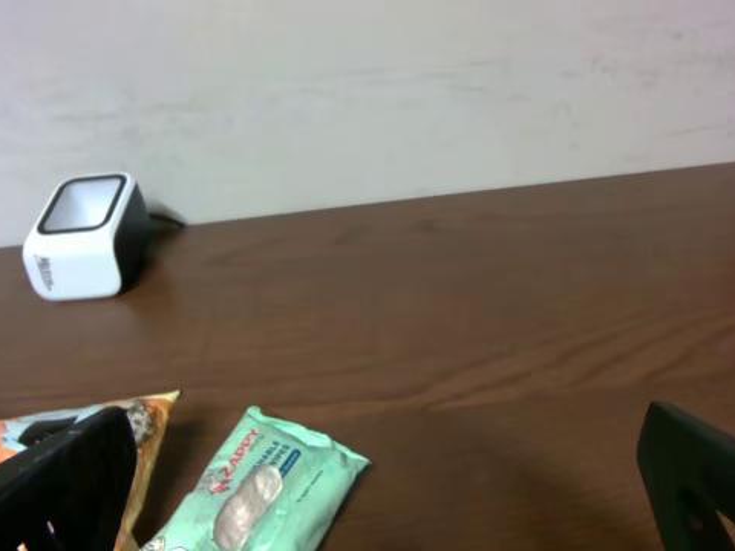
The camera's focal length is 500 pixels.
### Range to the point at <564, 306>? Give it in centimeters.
About 39.6 cm.

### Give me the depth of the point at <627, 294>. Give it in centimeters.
About 39.8 cm.

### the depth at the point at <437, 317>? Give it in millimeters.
About 402 mm.

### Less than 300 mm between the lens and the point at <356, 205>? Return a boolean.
False

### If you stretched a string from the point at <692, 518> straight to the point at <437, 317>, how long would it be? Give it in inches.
About 12.7 in.

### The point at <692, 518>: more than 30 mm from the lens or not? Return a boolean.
True

